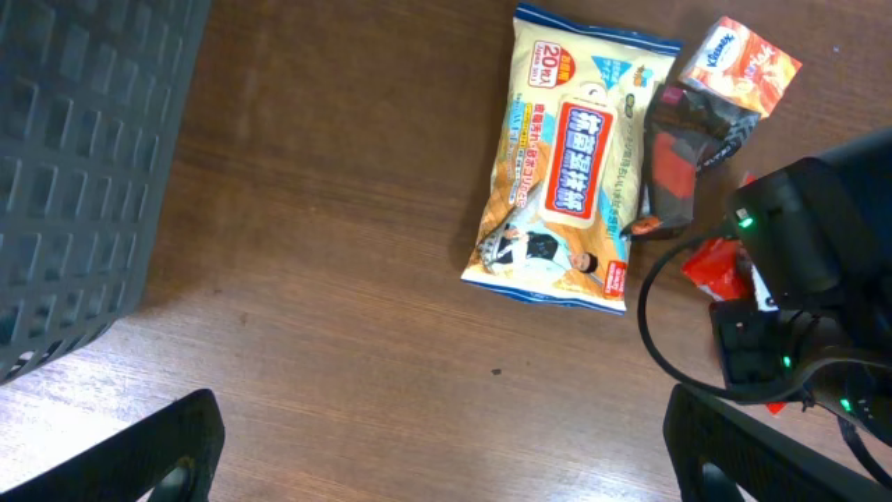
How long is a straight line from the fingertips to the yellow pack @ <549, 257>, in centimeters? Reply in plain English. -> The yellow pack @ <549, 257> is located 26.7 centimeters from the end effector's fingertips.
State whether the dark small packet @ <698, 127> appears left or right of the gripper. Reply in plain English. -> From the hand's current position, the dark small packet @ <698, 127> is to the right.
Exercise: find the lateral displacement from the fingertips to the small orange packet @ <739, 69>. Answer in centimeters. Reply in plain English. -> Measured sideways from the fingers, the position of the small orange packet @ <739, 69> is 23.3 centimeters to the right.
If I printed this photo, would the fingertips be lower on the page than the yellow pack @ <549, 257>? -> Yes.
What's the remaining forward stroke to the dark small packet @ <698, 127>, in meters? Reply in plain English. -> The forward offset of the dark small packet @ <698, 127> from the gripper's fingertips along the gripper's pointing direction is 0.296 meters.
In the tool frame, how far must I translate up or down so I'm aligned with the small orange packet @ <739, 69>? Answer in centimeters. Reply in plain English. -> The up/down offset of the small orange packet @ <739, 69> from the tool axis, in the gripper's own frame, is 4.6 centimeters up.
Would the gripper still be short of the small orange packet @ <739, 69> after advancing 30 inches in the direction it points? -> no
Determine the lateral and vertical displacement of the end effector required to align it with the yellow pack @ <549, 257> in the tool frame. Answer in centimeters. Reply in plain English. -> The alignment correction needed for the yellow pack @ <549, 257> in the tool frame is 7.9 centimeters to the right and 8.5 centimeters down.
